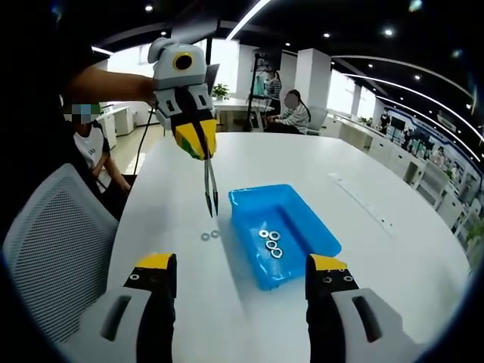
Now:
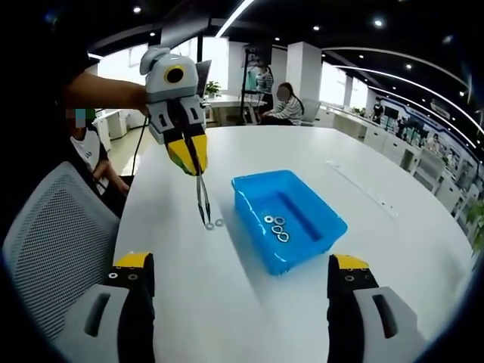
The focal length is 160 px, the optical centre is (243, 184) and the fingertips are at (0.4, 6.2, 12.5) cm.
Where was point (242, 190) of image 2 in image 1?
[240, 203]
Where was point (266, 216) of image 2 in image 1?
[261, 230]
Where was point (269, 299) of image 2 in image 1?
[257, 314]
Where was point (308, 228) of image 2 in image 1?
[302, 244]
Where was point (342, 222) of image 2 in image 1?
[336, 242]
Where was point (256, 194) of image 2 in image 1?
[254, 208]
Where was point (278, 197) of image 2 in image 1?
[276, 211]
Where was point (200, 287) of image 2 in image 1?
[191, 297]
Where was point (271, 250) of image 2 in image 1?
[263, 266]
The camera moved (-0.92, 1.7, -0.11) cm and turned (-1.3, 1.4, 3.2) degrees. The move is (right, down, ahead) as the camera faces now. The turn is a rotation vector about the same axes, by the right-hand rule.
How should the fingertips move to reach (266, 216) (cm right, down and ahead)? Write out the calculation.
Same point in image 1: (261, 230)
Lens distortion: small
With the camera's turn undone = (261, 230) rotated by (1.3, -1.4, -3.2) degrees = (259, 225)
Shift in y = 225 - 216 = 9 px, too small to triangulate
Depth by eye: about 26.8 cm
Right of the camera: about 4.0 cm
Down from the camera: about 5.5 cm
Offset = (right, down, depth) - fingertips = (4.0, 5.5, 26.8) - (0.4, 6.2, 12.5) = (3.6, -0.7, 14.3) cm
Would the fingertips close on that exact spot? no
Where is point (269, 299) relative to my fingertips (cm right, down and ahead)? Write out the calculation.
Same point in image 1: (257, 314)
Lens distortion: too large to triangulate
Depth by eye: about 15.4 cm
Right of the camera: about 3.1 cm
Down from the camera: about 13.7 cm
Offset = (right, down, depth) - fingertips = (3.1, 13.7, 15.4) - (0.4, 6.2, 12.5) = (2.7, 7.5, 2.9) cm
Would the fingertips close on that exact spot? no
